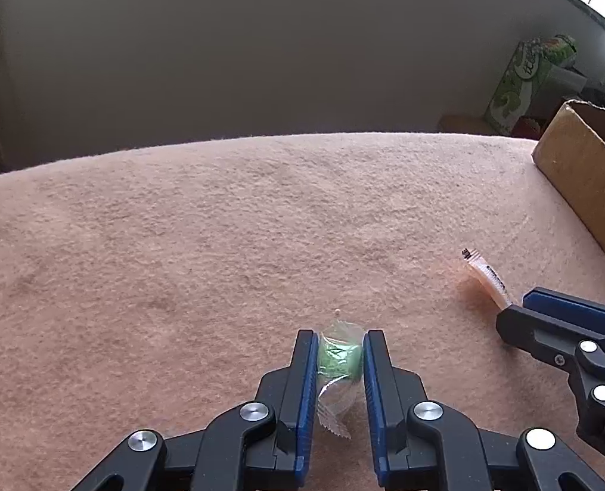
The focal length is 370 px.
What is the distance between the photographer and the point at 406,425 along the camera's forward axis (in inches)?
2.94

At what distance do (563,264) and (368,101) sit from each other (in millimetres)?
621

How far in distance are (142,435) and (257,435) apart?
27 millimetres

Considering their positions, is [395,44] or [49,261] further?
[395,44]

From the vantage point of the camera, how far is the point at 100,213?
160 mm

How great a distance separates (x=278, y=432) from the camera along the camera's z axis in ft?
0.249

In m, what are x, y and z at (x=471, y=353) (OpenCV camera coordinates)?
(0.073, 0.047, 0.143)

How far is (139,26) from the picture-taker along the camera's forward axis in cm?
45.9

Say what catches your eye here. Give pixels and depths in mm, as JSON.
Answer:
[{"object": "bench", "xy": [109, 268], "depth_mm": 143}]

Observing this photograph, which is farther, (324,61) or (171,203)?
(324,61)

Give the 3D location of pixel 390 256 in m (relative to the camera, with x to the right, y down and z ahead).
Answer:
(0.041, 0.005, 0.171)

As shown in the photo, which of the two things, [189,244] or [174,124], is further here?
[174,124]

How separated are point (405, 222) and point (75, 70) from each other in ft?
1.923

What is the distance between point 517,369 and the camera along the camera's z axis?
0.140m

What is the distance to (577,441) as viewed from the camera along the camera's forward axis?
11.7 centimetres

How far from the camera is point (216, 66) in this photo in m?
0.563

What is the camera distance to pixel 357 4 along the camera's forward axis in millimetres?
538

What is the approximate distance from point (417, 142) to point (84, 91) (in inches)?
22.04
